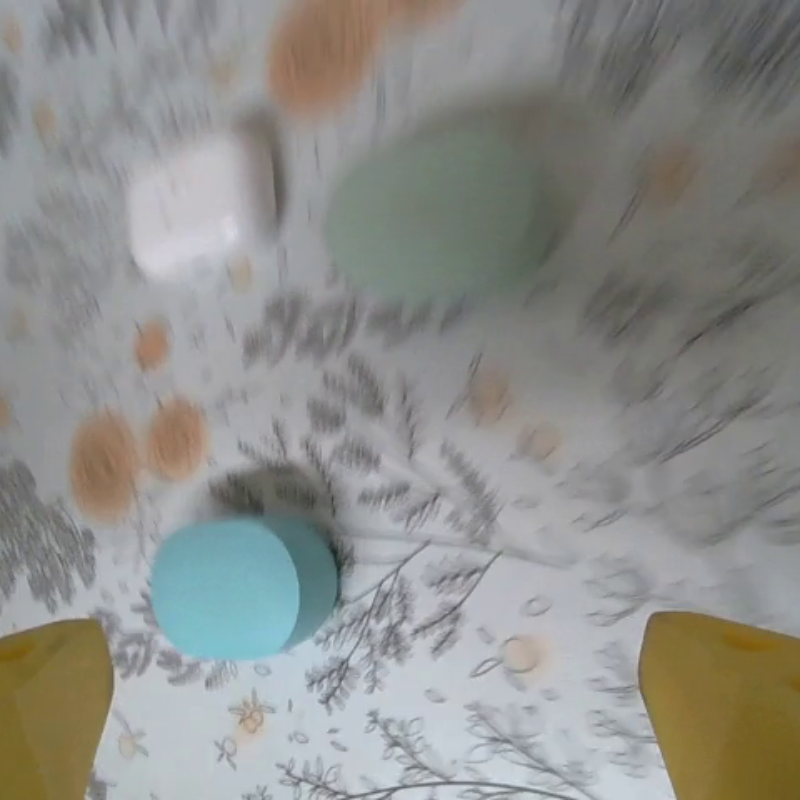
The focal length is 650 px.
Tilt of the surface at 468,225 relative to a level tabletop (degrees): 5°
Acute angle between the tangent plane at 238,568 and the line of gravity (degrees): 89°
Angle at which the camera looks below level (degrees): 62°
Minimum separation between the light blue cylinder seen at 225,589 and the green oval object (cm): 7 centimeters
